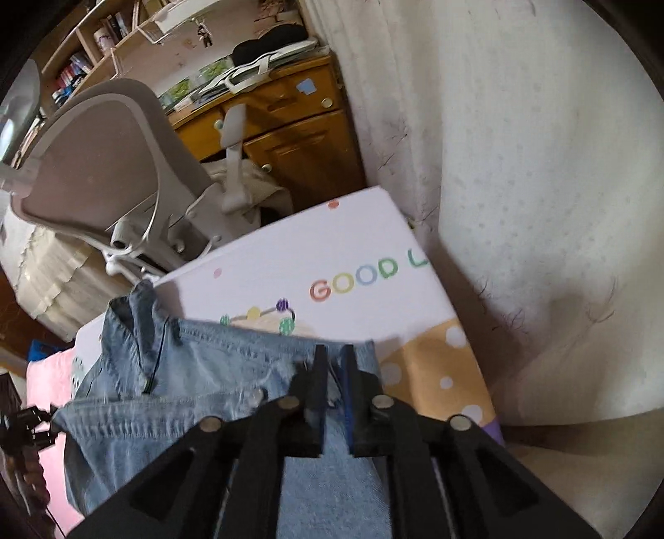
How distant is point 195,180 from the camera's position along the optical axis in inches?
17.93

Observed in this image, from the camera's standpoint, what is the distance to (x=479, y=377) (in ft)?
0.525

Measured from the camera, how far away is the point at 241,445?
0.064 m

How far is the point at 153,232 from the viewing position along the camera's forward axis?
1.449 feet

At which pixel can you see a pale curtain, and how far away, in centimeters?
(519, 166), 13.3 centimeters

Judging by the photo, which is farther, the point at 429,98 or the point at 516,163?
the point at 429,98

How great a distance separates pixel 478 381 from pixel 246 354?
19.3 cm

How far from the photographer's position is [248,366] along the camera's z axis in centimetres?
20.6

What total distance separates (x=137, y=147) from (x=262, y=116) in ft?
1.431

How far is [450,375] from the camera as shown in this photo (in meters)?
0.168

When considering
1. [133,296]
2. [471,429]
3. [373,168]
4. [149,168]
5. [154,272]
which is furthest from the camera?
[373,168]

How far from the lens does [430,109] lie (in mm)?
282

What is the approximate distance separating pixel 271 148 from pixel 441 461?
0.863 metres

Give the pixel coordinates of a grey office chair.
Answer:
[104,141]

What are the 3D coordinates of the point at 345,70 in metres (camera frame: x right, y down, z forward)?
(0.034, -0.585, 0.507)

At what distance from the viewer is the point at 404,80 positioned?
0.922 ft

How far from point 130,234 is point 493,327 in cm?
70.7

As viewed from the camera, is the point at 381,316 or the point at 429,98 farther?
the point at 429,98

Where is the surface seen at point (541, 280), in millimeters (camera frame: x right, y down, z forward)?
(211, -5, 193)

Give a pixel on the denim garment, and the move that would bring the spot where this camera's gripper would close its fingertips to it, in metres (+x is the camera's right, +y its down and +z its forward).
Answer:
(199,373), offset (-0.130, 0.049, 0.083)
